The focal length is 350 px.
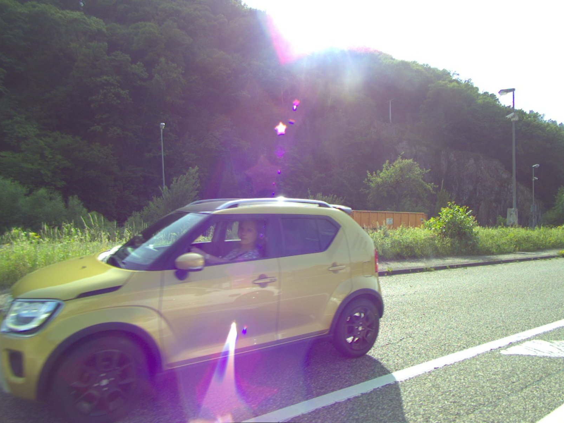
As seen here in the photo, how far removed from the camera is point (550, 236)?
16620mm

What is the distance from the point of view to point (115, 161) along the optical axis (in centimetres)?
6491

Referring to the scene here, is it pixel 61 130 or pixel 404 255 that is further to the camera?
pixel 61 130

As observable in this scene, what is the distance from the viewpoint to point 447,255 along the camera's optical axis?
10.5m

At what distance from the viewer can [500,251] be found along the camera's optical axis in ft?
39.0

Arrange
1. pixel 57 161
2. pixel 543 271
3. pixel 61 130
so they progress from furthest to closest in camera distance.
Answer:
pixel 61 130
pixel 57 161
pixel 543 271

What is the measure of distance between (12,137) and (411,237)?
80.5 meters

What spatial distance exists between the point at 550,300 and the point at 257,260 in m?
5.56

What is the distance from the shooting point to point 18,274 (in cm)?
582

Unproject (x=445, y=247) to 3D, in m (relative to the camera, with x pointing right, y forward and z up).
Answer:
(5.69, 12.34, -1.21)

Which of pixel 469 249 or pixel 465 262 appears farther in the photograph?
pixel 469 249

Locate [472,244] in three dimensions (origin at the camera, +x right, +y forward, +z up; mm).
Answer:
(6955, 12982, -1168)

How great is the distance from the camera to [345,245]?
11.9ft

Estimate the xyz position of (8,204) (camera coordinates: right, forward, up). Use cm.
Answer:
(-2254, 2768, 58)

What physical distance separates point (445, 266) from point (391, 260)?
6.06m

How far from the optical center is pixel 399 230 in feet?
13.7

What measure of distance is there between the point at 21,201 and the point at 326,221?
108ft

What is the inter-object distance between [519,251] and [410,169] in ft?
84.8

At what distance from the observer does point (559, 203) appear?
50.4 metres

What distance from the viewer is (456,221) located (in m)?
13.7

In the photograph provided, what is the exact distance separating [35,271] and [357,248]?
573 centimetres

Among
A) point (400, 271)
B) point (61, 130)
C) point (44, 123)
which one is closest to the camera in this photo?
point (400, 271)

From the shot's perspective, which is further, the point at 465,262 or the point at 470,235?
the point at 470,235
